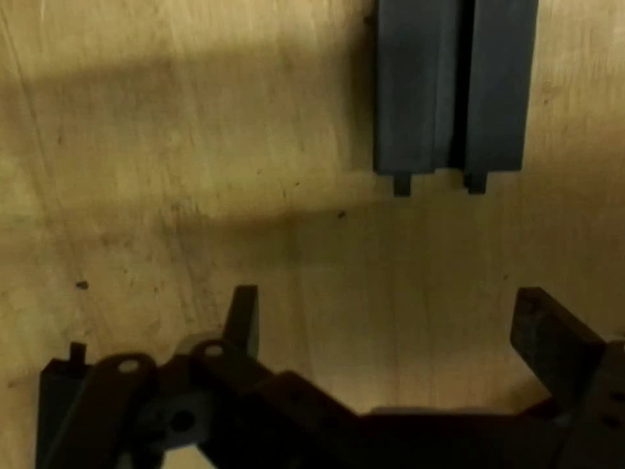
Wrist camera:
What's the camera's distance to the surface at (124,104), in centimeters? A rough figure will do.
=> Roughly 23 centimetres from the viewpoint.
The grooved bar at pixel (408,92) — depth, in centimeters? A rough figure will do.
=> It's roughly 22 centimetres from the lens.
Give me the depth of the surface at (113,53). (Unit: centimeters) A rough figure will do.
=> It's 22 centimetres away.
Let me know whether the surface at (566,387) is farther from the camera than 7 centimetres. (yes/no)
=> Yes.
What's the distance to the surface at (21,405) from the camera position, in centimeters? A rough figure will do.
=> Depth: 27 centimetres.
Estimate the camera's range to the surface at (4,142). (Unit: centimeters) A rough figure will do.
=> Estimated at 23 centimetres.
